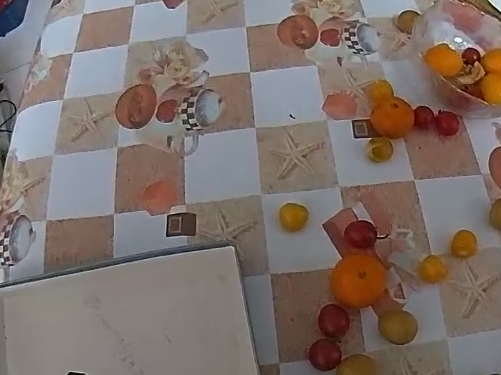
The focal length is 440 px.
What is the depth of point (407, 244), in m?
0.336
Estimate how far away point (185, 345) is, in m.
0.309
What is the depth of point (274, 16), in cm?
41.8
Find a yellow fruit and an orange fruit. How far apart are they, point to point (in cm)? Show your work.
Yellow fruit: pixel (355, 373), depth ≈ 28.6 cm
Orange fruit: pixel (359, 275), depth ≈ 29.8 cm
Gap in the image plane ≈ 6.5 cm
Depth gap = 29.8 - 28.6 = 1.2 cm
Straight-line distance = √(gap in the image plane² + depth gap²) = √(6.5² + 1.2²) = 6.6 cm
